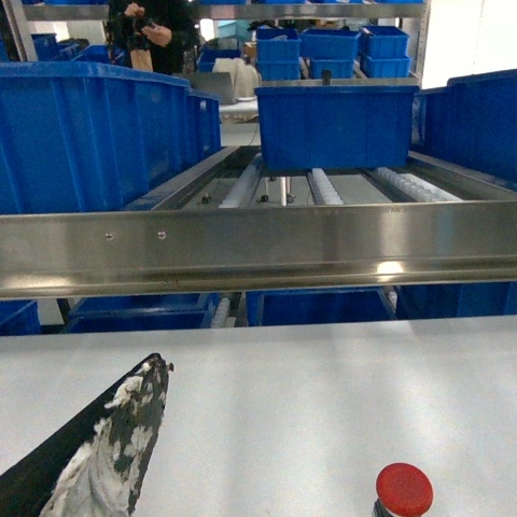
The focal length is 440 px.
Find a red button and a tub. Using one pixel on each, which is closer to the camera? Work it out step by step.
Red button: pixel (402, 490), depth ≈ 28.8 cm
Tub: pixel (75, 134), depth ≈ 43.9 cm
Comparison: 28.8 < 43.9
Closer: red button
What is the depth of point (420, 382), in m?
0.481
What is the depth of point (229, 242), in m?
0.474
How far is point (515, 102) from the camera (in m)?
0.648
